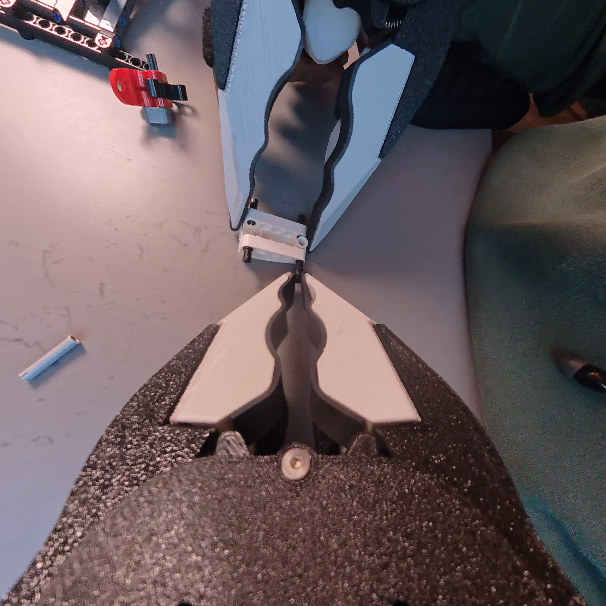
- the green chair cushion at (537, 295) / the small white Lego frame block at (273, 241) distance: 166 millimeters.
- dist the black pin at (297, 266) to the spot at (52, 251): 128 millimeters.
- sensor-to-black pin at (297, 266) distance: 155 millimeters.
- the spot at (365, 132) camera range: 126 millimeters.
- farther target (the spot at (52, 251), the green chair cushion at (537, 295)): The green chair cushion at (537, 295).
- measured depth of the small white Lego frame block at (273, 241): 155 millimeters.
